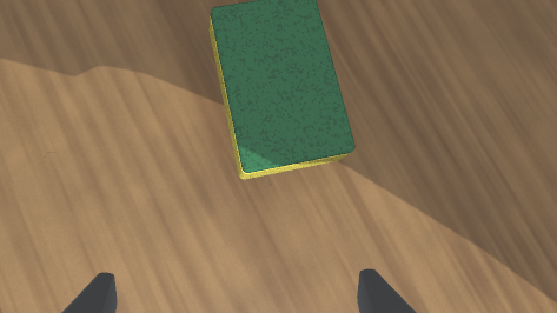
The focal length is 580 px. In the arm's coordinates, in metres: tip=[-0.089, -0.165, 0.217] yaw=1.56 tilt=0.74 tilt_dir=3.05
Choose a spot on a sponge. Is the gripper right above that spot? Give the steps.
Sponge: at (279, 85)
Where the gripper would land if lowered straight down: (215, 275)
Gap right in the picture ~ 0.031 m
Gap up in the picture ~ 0.090 m
Picture right, in the arm's axes = (cos(yaw), sin(yaw)) = (cos(1.56), sin(1.56)) = (0.011, 1.000)
Picture up, in the arm's axes = (-sin(yaw), cos(yaw)) = (-1.000, 0.011)
Move = gap right * picture right + gap up * picture up = 0.031 * (0.011, 1.000) + 0.090 * (-1.000, 0.011) = (-0.090, 0.032) m
Target = tip + move = (-0.089, -0.165) + (-0.090, 0.032) = (-0.179, -0.133) m
Distance to move = sqrt((-0.090)**2 + 0.032**2) = 0.096 m
Lined up (within 0.02 m)? 0.096 >= 0.02, so no
